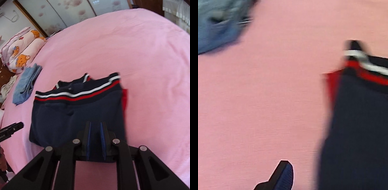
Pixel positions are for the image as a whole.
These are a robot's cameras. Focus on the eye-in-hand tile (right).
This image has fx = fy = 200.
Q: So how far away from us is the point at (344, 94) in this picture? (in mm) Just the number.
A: 202
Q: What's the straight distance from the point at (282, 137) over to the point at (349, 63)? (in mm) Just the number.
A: 111
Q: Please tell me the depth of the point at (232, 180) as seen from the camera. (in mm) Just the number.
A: 183
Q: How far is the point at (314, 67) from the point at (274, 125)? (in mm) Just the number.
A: 81
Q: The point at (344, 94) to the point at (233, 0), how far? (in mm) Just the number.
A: 220
